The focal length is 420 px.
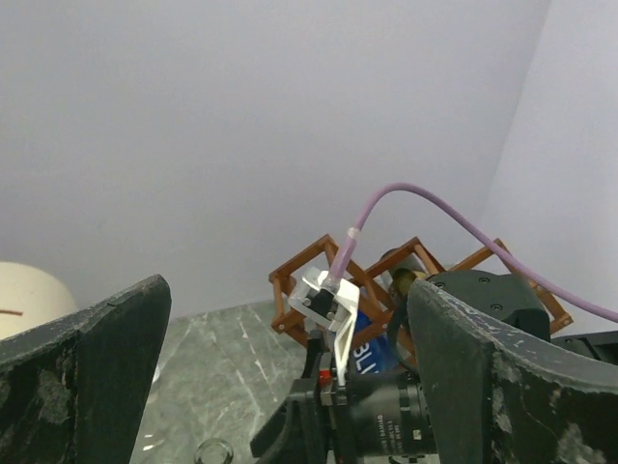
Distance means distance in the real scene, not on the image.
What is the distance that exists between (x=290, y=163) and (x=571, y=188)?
1.899ft

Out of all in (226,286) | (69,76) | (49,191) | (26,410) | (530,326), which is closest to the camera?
(26,410)

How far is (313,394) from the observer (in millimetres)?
250

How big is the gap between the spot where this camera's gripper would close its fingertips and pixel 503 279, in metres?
0.164

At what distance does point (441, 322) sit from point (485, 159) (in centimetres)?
97.2

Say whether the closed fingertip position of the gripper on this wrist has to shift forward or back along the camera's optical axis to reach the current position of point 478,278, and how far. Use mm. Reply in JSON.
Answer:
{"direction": "forward", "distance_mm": 109}

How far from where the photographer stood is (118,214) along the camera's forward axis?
2.257ft

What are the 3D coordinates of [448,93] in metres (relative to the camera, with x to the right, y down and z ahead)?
(0.285, -0.284, 0.854)

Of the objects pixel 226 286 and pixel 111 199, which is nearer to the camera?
pixel 111 199

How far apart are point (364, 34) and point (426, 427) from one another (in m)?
0.654

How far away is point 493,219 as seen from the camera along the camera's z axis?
1.040m

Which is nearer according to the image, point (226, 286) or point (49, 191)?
point (49, 191)

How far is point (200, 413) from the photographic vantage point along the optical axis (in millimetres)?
637

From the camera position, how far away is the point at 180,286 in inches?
31.12

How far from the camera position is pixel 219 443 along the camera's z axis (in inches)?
23.37

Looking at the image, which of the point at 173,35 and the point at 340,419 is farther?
the point at 173,35

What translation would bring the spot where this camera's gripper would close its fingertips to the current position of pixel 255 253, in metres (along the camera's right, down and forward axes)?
(-0.100, 0.025, 0.687)

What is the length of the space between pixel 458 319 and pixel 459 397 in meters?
0.019

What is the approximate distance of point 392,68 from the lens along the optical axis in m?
0.775

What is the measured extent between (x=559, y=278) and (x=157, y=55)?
89.3cm

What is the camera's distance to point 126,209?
2.259 ft

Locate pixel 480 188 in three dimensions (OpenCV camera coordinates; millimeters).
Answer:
(419, -108, 1023)

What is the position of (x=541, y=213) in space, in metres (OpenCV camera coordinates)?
(0.514, -0.042, 0.922)

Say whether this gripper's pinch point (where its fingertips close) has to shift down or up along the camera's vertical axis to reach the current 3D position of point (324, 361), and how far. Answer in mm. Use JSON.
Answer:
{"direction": "down", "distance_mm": 71}

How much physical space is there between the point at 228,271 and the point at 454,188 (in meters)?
0.559

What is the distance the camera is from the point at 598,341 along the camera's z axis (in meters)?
0.282

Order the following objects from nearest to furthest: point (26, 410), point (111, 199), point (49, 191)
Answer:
point (26, 410) < point (49, 191) < point (111, 199)
